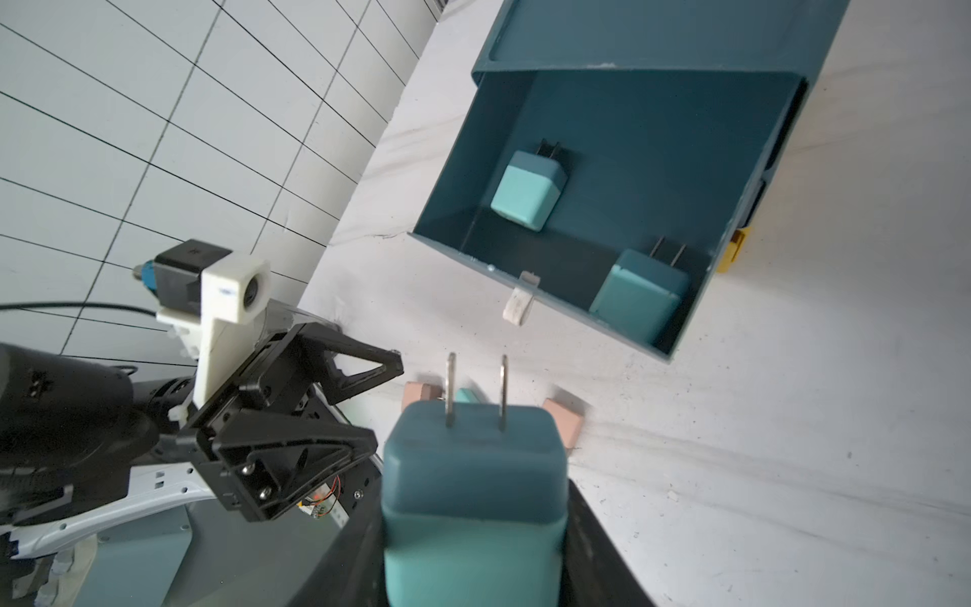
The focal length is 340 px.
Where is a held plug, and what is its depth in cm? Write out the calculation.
Position in the image: (476, 473)
Endpoints: (381, 480), (567, 478)
Apparent size = sqrt((567 - 381)**2 + (480 - 478)**2) = 186 px
Real size ~ 4.1 cm
Distance = focal length * real size / apparent size = 340 * 4.1 / 186 = 7.5 cm
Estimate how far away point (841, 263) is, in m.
0.288
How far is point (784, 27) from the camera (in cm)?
14.9
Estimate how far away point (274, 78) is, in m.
0.551
